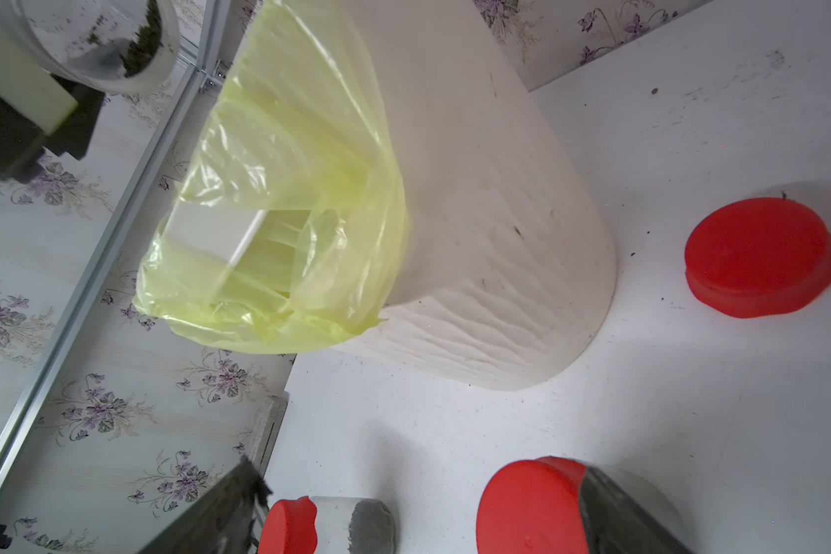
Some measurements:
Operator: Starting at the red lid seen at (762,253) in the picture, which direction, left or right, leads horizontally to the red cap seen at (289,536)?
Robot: left
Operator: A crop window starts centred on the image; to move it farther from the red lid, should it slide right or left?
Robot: left
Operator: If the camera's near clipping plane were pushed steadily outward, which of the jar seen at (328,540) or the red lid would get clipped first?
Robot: the red lid
